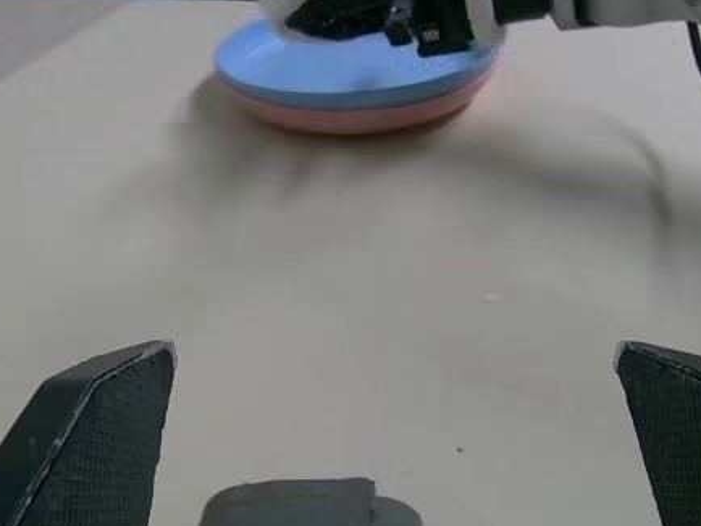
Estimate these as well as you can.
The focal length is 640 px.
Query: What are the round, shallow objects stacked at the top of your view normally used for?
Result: Serving or holding food
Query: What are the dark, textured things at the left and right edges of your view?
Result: Your gripper's fingers
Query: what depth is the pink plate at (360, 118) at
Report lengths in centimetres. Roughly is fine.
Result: 38
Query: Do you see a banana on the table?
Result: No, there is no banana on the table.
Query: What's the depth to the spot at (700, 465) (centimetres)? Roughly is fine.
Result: 8
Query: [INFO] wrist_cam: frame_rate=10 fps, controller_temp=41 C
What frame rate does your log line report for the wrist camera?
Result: 10 fps
